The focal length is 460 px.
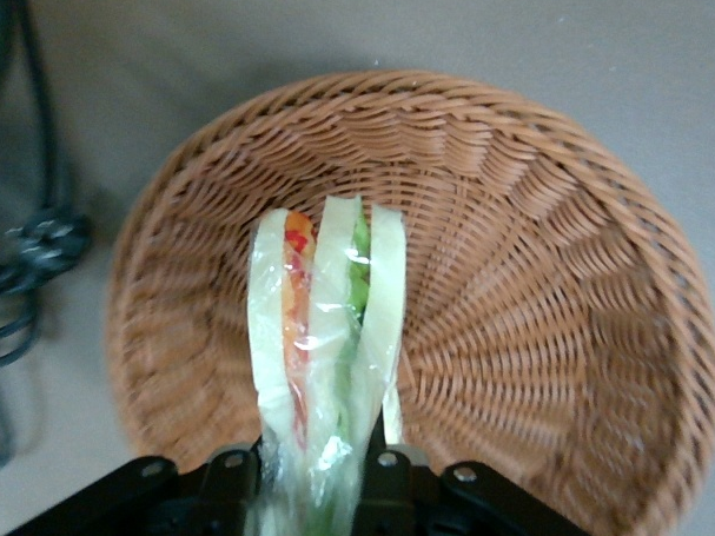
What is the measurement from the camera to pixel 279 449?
0.409ft

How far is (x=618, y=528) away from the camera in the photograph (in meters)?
0.210

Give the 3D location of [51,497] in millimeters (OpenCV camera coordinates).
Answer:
(-241, 181, 359)

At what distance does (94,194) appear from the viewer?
0.286 m

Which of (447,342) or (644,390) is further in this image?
(447,342)

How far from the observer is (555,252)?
22.4 cm

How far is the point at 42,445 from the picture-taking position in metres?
0.347

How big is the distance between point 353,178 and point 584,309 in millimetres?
134

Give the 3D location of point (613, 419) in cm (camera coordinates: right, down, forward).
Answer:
(12.7, 7.6, 22.2)

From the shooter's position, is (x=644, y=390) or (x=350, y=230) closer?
(x=350, y=230)

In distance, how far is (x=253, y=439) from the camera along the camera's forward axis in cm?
28.7

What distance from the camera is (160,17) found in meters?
0.251

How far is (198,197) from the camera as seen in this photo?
0.222m

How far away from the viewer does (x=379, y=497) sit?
0.312 feet

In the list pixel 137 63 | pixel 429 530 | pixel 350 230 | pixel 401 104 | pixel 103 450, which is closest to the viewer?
pixel 429 530

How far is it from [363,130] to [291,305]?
0.336 ft

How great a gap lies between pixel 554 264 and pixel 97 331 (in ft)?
0.954

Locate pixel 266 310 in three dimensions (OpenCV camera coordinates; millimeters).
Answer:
(-27, 13, 135)

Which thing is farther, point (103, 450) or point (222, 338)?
point (103, 450)

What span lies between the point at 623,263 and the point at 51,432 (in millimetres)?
394

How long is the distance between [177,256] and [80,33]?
14.3 centimetres

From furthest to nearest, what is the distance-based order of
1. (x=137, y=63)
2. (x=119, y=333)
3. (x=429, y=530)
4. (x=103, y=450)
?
(x=103, y=450)
(x=137, y=63)
(x=119, y=333)
(x=429, y=530)

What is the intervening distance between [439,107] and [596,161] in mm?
63
